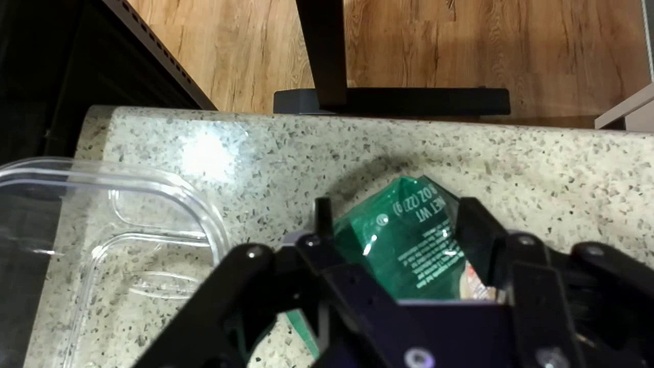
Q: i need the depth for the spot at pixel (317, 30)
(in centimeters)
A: Roughly 71.9 cm.
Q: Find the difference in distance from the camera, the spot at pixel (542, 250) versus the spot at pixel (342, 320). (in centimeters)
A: 3.2 cm farther.
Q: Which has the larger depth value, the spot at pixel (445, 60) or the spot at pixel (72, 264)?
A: the spot at pixel (445, 60)
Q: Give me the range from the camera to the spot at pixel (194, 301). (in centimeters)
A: Its depth is about 9.5 cm.
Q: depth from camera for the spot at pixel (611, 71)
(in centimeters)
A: 114.6 cm, roughly.
